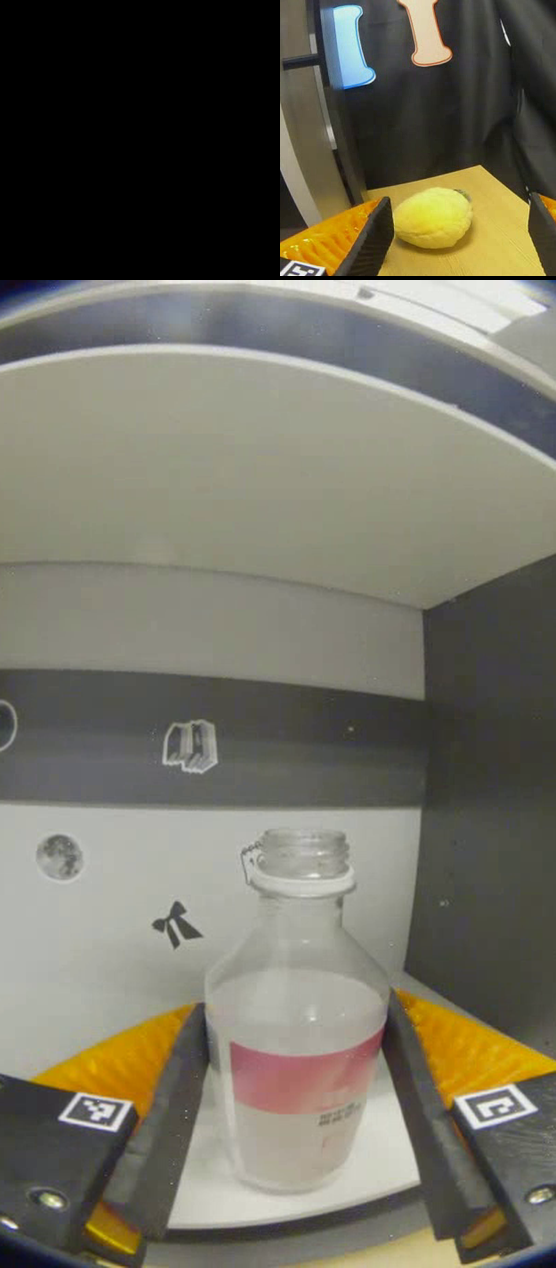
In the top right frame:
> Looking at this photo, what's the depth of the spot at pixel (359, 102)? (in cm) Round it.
around 89 centimetres
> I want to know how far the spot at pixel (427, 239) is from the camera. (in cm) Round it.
around 56 centimetres
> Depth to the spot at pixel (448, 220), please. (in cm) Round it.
around 57 centimetres
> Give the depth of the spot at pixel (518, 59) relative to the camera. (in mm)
around 941 millimetres
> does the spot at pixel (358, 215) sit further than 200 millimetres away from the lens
no
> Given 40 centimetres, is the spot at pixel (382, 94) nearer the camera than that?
no
